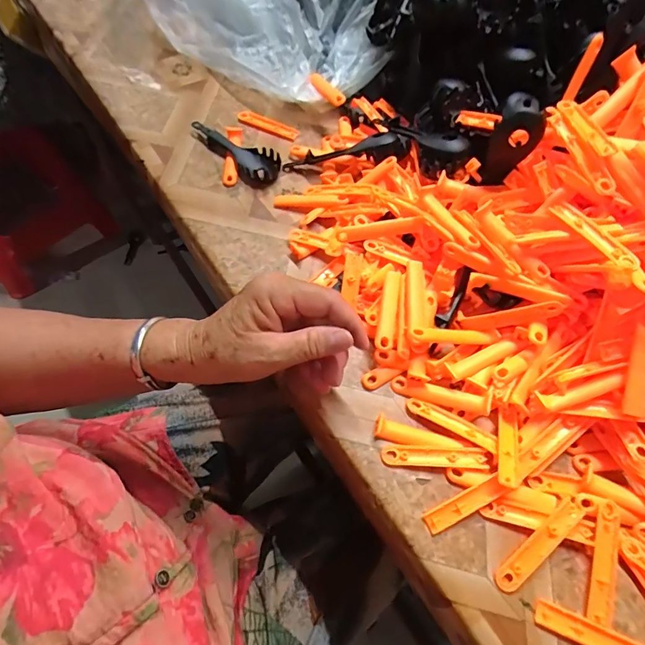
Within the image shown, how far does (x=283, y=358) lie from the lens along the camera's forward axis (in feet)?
0.89

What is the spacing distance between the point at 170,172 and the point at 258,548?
0.40 metres

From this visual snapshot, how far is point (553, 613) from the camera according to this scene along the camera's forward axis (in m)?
0.27

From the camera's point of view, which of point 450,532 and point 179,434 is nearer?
point 450,532

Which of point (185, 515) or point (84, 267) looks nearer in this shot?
point (185, 515)

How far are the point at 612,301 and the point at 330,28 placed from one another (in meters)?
0.43

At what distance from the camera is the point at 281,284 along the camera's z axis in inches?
10.96

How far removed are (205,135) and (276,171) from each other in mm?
96

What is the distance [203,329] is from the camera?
0.932ft

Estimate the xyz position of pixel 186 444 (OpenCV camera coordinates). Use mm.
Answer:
(-146, 130, 445)

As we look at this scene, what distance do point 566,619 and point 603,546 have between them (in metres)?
0.05

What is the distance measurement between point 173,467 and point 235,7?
1.742 feet

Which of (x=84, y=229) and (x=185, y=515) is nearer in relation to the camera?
(x=185, y=515)

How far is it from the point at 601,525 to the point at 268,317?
271mm

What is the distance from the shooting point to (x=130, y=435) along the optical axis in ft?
1.40

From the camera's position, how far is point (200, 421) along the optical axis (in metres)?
0.45

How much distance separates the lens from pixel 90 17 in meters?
0.57

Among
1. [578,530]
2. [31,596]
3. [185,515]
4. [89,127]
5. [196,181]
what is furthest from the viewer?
[89,127]

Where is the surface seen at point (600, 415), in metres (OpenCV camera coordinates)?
(0.203, 0.068, 0.303)

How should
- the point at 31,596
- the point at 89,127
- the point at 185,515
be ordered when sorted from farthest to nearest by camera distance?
the point at 89,127, the point at 185,515, the point at 31,596

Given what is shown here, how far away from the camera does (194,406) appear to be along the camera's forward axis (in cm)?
46.3

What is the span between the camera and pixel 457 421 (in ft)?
1.06

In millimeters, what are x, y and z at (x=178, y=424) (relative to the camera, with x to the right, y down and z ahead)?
(-156, 110, 449)
